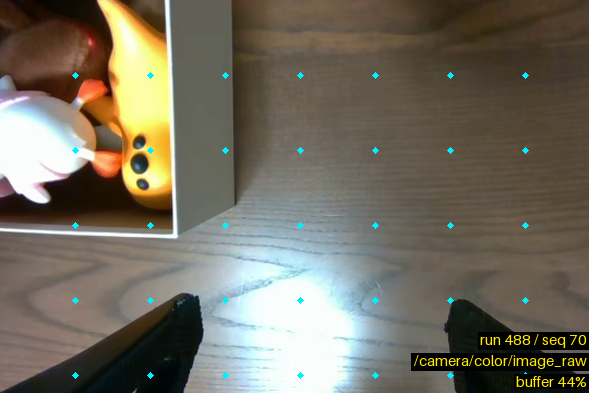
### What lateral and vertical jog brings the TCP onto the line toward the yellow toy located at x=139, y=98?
Shift 12.7 cm left and 3.1 cm up.

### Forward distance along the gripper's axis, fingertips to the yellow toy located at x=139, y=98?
Looks like 17.6 cm.

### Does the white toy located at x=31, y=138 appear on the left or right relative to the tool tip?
The white toy located at x=31, y=138? left.

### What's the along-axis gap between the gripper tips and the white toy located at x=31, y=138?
13.4 cm along the approach axis.

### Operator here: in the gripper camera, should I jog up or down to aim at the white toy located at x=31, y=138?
Up, in its own frame.

